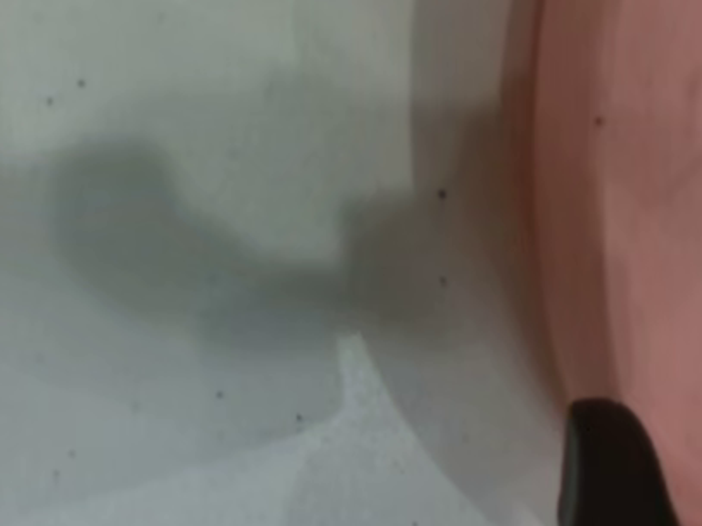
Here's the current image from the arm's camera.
Farther one, the spot at pixel (112,40) or the spot at pixel (542,445)? The spot at pixel (542,445) is farther.
So how far away from us is the spot at pixel (11,226) in this picture? I need it in inches. 4.3 inches, roughly.
If I'm looking through this camera, how far away is the spot at pixel (539,171)? I need it in inches. It's about 5.6 inches away.
Roughly how far is the spot at pixel (112,40) from the spot at pixel (539,171) in the actual scene? I need it in inches. Roughly 2.4 inches.
Work out how far the spot at pixel (407,54) is from the spot at pixel (542,445). I need it in inches. Around 2.5 inches, point to point.
the spot at pixel (407,54) further than 10 inches from cam no
